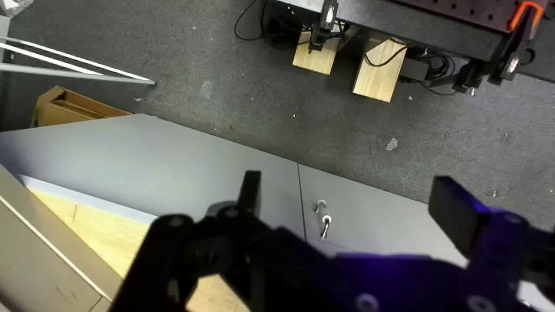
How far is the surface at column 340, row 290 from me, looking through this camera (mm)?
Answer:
74 mm
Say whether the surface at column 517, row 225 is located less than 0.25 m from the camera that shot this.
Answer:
yep
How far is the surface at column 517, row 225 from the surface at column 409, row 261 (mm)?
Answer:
48 mm
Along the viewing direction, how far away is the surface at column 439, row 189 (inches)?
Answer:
5.9 in
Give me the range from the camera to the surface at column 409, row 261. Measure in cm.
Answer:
9.5 cm
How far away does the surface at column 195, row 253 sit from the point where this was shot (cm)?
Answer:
11.1 cm
